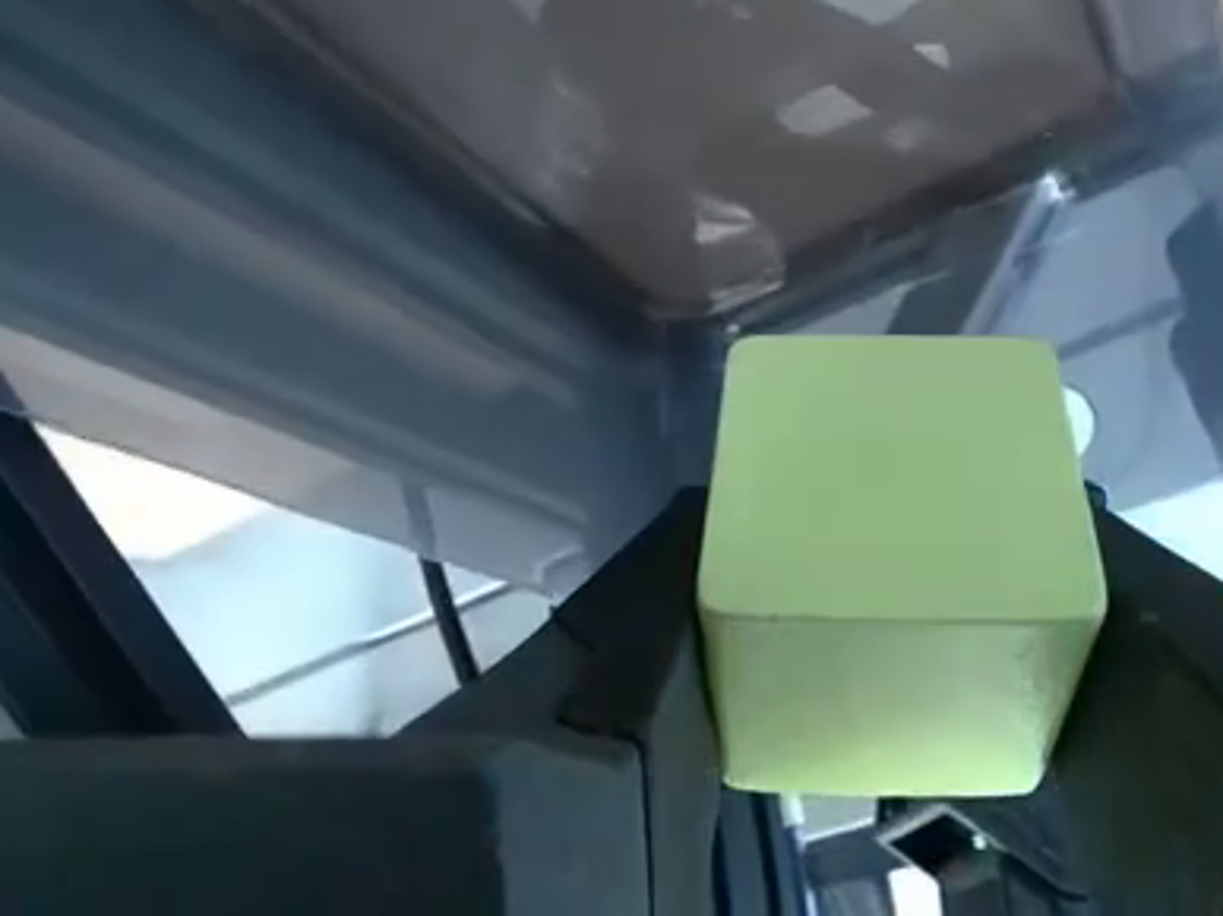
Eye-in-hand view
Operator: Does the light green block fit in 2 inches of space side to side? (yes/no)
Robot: yes
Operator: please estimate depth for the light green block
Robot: about 3.1 inches
